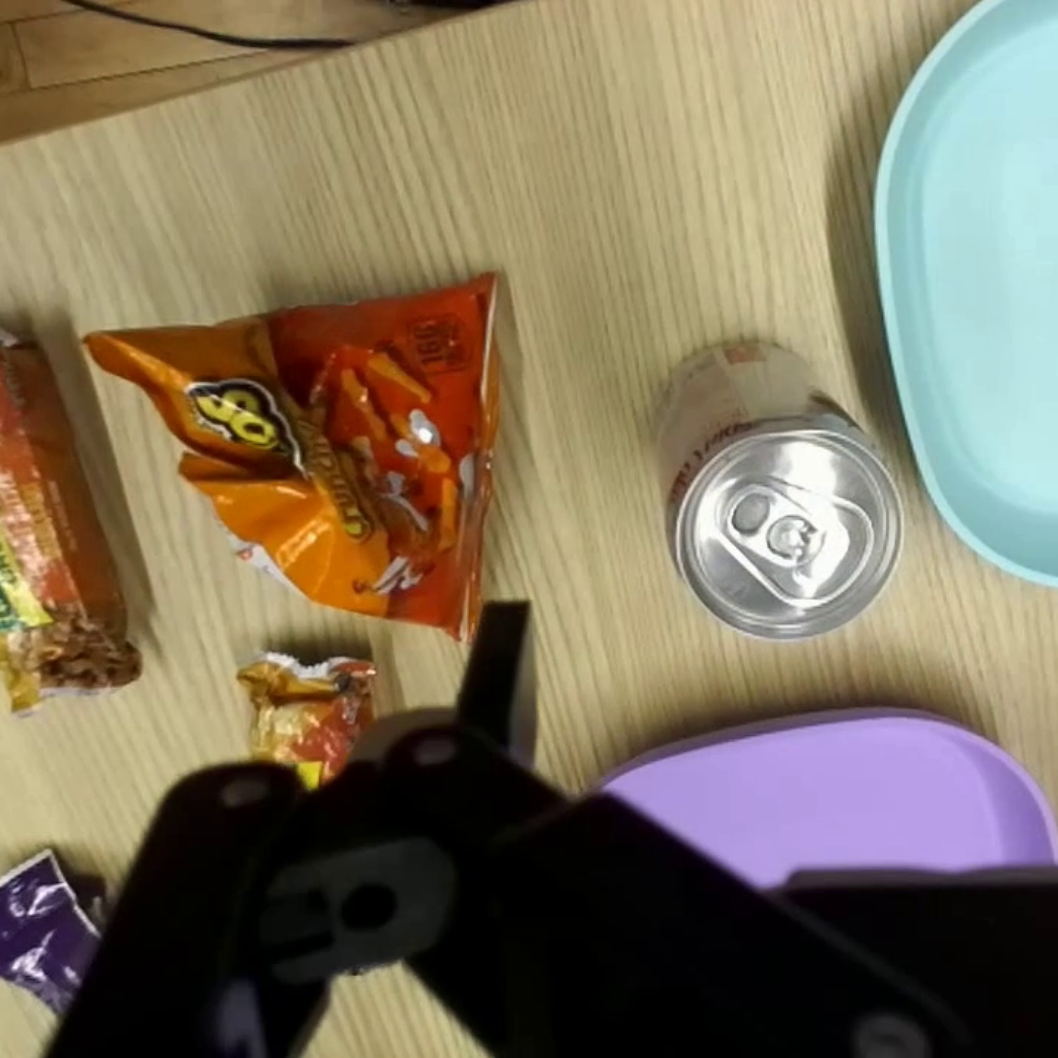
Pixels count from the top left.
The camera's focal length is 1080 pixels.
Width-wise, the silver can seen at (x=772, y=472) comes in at 51 mm.
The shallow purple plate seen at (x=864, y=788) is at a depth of 392 mm.
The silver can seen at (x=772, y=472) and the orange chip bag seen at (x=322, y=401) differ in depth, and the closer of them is the silver can.
